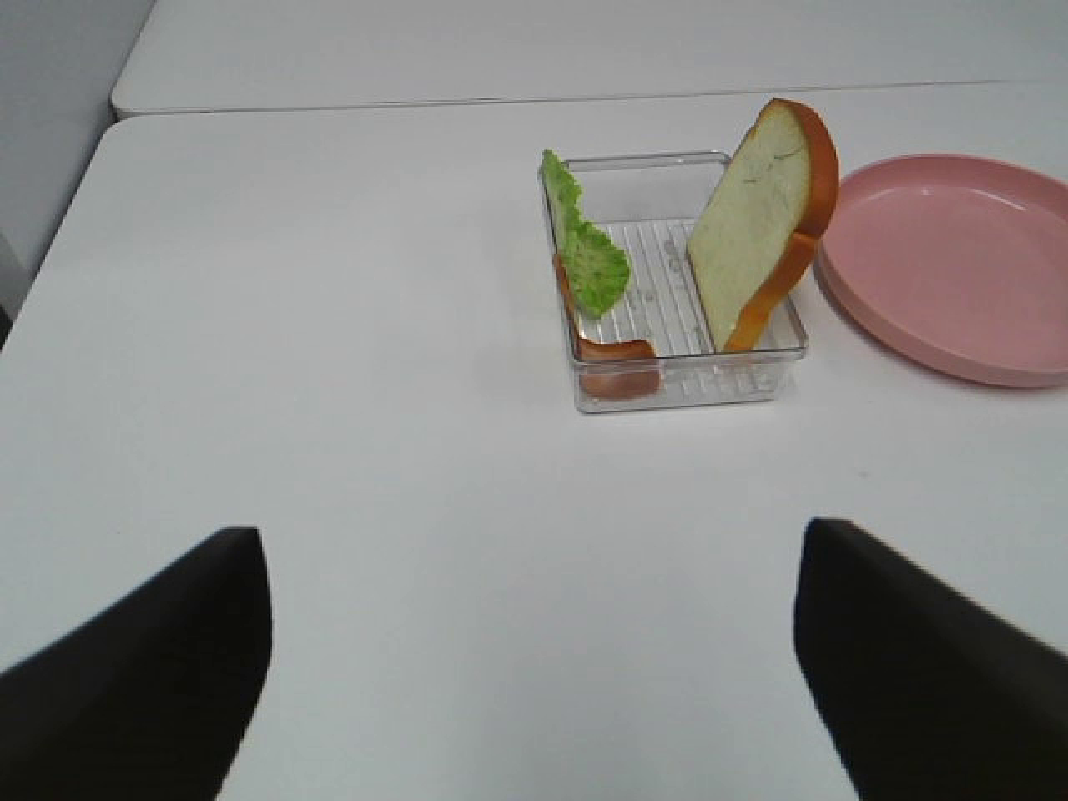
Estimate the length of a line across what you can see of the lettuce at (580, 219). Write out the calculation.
Real span ~ 9.8 cm
Edges: (561, 162), (610, 308)
Span in pixels = sqrt((610 - 561)**2 + (308 - 162)**2) = 154 px
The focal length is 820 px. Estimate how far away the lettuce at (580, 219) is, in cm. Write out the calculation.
Depth = focal length * real span / span in pixels = 820 * 9.8 / 154 = 52.2 cm
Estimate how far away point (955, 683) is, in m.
0.082
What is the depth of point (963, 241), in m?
0.581
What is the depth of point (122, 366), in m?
0.502
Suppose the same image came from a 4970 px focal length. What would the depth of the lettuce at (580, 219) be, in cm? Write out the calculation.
Depth = focal length * real span / span in pixels = 4970 * 9.8 / 154 = 316.3 cm
